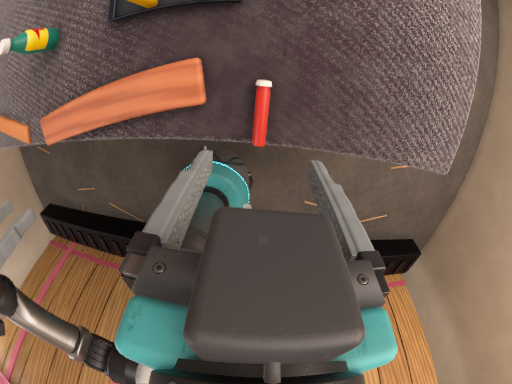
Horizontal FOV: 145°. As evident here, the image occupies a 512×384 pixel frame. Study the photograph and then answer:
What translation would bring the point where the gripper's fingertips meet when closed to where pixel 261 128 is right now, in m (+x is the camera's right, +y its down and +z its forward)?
(0.005, -0.077, 0.145)

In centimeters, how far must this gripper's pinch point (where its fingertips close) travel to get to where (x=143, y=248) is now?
11.8

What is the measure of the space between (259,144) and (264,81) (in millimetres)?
104

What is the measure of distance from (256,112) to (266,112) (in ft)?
0.051

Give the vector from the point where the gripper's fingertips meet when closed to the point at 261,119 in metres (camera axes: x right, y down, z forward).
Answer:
(0.004, -0.090, 0.136)

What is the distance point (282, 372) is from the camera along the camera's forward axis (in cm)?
2.8

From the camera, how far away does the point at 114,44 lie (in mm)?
235

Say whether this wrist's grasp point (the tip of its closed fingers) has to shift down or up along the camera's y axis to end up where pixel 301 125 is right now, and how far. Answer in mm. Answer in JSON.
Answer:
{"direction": "up", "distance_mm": 90}

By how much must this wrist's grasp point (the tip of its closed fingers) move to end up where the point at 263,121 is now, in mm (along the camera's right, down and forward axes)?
(8, -87, 139)

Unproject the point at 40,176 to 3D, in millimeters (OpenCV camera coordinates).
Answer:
(-2372, -171, 1311)

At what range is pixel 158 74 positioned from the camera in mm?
263

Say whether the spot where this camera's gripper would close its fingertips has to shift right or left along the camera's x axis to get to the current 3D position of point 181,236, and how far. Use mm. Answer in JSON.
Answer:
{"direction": "left", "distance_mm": 42}

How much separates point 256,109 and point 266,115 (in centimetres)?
1.8

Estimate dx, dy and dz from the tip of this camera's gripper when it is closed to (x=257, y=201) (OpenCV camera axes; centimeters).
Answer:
(0.6, 8.9, 122.2)

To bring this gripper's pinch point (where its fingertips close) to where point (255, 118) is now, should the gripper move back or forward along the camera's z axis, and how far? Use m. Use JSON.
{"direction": "forward", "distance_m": 0.139}

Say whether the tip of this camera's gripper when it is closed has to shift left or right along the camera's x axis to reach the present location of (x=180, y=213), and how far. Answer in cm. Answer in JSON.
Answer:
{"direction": "left", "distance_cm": 4.2}

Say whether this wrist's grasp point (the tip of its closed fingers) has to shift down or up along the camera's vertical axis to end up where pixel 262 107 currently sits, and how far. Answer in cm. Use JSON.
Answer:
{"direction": "up", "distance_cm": 10.6}

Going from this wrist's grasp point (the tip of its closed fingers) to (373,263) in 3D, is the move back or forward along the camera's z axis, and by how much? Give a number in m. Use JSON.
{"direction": "back", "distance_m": 0.093}

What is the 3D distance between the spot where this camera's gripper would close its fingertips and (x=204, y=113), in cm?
21.0

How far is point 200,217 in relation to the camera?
715 mm
